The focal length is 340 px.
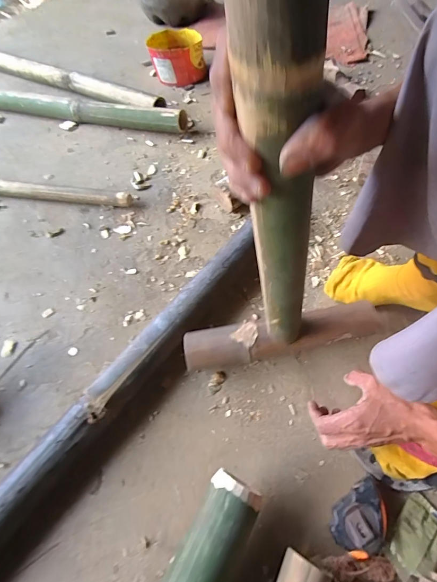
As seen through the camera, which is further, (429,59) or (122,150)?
(122,150)

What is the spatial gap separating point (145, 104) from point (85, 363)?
0.599m

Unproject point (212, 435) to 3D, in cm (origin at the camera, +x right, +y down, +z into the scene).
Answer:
(0.1, 18.7, 50.7)

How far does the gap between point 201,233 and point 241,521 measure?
0.443m

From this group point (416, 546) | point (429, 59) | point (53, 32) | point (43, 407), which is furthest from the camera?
point (53, 32)

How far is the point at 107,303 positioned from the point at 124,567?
1.111ft

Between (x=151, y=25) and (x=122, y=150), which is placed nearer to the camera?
(x=122, y=150)

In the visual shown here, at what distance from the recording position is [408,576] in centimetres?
40.1

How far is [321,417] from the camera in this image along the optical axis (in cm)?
41.2

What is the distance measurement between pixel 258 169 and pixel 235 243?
1.229ft

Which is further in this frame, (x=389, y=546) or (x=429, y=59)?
(x=389, y=546)

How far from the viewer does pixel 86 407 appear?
491 mm

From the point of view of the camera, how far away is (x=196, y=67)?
0.851 metres

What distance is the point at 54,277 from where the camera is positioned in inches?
25.80

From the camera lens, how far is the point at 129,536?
0.470m

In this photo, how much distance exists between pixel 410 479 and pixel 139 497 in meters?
0.336

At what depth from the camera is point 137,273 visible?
0.639m

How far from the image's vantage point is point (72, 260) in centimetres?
66.7

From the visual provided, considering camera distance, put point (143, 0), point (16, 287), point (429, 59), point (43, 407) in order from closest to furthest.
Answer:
point (429, 59) → point (43, 407) → point (16, 287) → point (143, 0)

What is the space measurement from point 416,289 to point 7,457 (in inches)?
23.06

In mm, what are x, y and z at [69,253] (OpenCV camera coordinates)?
(-263, -83, 675)

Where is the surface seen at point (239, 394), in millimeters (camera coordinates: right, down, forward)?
(40, 142, 525)

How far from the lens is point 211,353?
489mm
